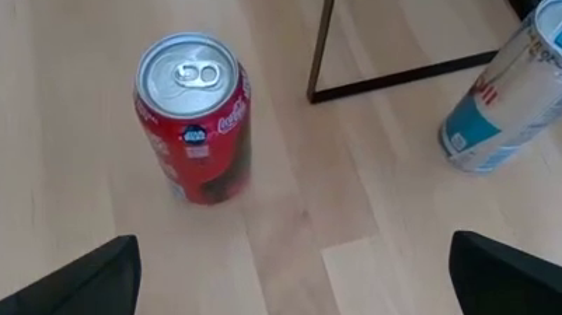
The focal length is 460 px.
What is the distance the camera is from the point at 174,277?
31.0 cm

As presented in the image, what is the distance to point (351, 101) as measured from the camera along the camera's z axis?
0.38m

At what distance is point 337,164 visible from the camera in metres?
0.36

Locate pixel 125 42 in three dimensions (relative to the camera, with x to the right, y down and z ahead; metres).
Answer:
(-0.136, -0.100, 0.397)

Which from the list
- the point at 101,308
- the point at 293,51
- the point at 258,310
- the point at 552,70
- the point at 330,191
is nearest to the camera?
the point at 101,308

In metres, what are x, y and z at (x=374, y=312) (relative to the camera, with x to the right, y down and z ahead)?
(0.064, 0.106, 0.309)

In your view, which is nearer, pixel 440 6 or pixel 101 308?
pixel 101 308

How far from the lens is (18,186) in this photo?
332 millimetres

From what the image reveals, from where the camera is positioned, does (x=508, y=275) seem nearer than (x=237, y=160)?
Yes

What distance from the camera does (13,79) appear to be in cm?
37.4

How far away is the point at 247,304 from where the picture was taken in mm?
306

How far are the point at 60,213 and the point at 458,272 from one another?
0.30 metres

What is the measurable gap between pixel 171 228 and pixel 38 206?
4.01 inches

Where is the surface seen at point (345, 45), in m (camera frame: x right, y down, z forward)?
(0.055, -0.097, 0.409)

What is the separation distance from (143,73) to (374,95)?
8.31 inches

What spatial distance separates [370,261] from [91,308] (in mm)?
269

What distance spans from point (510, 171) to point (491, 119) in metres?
0.08

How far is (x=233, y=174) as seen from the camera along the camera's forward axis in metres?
0.30

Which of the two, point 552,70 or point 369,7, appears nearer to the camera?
point 552,70

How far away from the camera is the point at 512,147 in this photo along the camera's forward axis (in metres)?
0.32

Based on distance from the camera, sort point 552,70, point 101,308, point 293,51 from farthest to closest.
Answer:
point 293,51, point 552,70, point 101,308

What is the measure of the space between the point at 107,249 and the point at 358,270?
0.25 meters

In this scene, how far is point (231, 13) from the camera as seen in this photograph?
1.369ft
